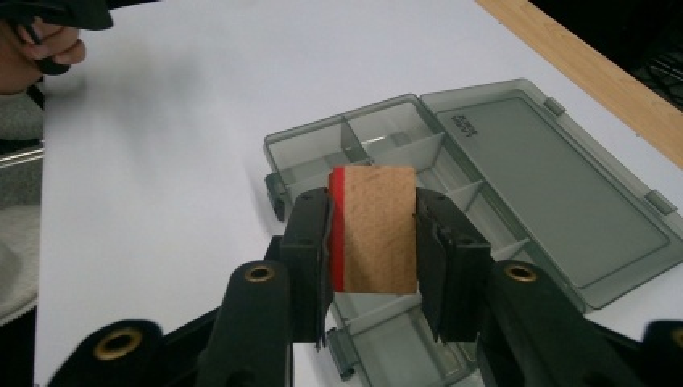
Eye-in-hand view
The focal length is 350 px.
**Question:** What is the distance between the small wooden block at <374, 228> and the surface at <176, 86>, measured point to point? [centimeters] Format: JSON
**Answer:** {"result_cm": 33.5}

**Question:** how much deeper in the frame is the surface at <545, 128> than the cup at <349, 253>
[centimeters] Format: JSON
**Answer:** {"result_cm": null}

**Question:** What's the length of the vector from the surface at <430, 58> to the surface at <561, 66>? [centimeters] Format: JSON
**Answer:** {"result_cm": 16.1}

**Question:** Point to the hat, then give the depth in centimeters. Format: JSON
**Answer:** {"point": null, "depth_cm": null}

